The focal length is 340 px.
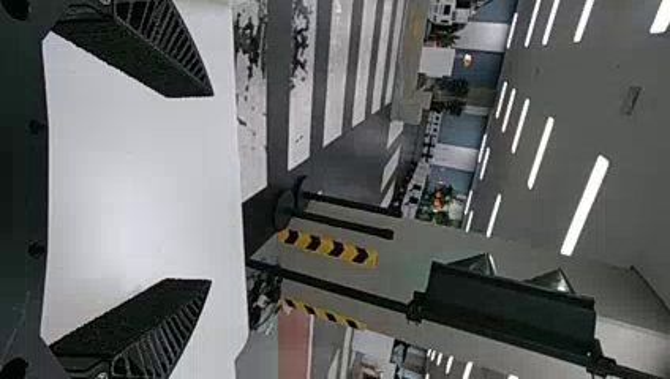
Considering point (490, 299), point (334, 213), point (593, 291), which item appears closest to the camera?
point (490, 299)

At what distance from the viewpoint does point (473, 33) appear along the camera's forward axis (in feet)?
43.797

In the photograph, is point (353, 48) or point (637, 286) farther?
point (353, 48)

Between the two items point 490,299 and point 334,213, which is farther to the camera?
point 334,213

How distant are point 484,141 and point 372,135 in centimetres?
1003.1

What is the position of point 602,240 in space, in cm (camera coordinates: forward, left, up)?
(317.7, -250.6, -49.7)

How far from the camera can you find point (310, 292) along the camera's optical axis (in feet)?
9.318

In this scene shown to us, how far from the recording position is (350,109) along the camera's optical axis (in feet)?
12.853

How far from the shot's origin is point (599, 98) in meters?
3.910

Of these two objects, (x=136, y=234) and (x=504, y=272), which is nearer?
(x=136, y=234)

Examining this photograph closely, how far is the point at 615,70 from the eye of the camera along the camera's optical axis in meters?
3.681

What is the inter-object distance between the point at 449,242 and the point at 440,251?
19.4 centimetres

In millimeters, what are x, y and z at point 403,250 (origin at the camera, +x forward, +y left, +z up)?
(2720, -544, -496)

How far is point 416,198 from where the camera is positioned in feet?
33.848

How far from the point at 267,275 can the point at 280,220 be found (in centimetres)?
43.9

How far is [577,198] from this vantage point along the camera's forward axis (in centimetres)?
392.8

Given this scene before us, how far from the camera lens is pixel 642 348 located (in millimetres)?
2072

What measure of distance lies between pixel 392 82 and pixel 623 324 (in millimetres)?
4814

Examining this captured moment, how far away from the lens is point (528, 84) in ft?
26.143

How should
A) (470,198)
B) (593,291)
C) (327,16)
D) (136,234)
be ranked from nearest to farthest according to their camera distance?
(136,234) → (593,291) → (327,16) → (470,198)

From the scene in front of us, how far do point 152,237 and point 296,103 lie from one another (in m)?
2.192

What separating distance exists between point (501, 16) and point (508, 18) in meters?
0.236

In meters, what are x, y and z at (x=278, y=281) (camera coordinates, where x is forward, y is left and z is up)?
(2.837, 0.466, -0.780)
